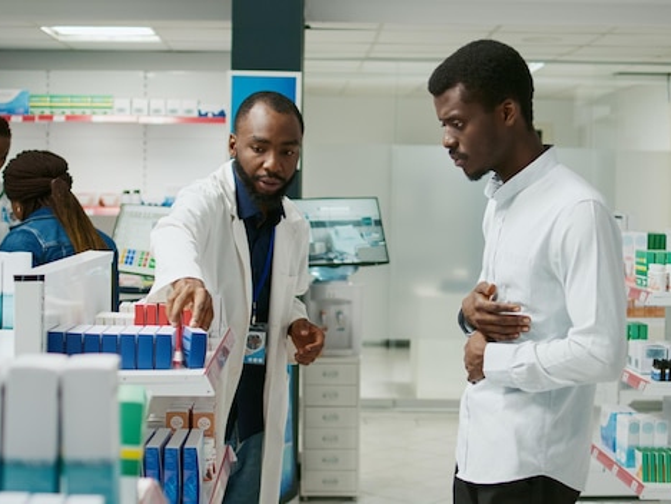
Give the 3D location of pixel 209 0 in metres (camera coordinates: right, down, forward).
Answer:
(-0.77, -1.53, 5.59)

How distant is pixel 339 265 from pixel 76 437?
13.4 feet

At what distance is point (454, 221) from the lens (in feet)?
23.7

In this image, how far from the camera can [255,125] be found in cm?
246

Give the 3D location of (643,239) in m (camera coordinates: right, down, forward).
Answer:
(1.48, -0.06, 4.45)

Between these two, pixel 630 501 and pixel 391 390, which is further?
pixel 391 390

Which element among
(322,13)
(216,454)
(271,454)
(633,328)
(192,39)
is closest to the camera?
(216,454)

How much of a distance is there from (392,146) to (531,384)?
17.7 feet

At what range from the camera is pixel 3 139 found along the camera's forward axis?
15.4ft

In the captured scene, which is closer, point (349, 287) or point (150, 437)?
point (150, 437)

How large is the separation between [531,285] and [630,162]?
5.83 m

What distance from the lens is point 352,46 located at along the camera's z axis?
6.81m

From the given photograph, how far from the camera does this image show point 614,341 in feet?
5.87

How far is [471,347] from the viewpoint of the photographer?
1962 mm

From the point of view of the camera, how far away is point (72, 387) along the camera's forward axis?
1.07 metres

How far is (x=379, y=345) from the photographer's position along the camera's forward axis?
7.50 metres

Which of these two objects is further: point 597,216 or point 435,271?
point 435,271

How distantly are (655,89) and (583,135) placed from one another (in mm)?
789

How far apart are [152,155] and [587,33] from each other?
3550 millimetres

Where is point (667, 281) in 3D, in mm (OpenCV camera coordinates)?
(1451, 128, 4051)

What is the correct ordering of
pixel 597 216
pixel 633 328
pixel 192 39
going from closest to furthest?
1. pixel 597 216
2. pixel 633 328
3. pixel 192 39

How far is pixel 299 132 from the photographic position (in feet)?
8.36

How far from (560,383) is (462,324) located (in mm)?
377
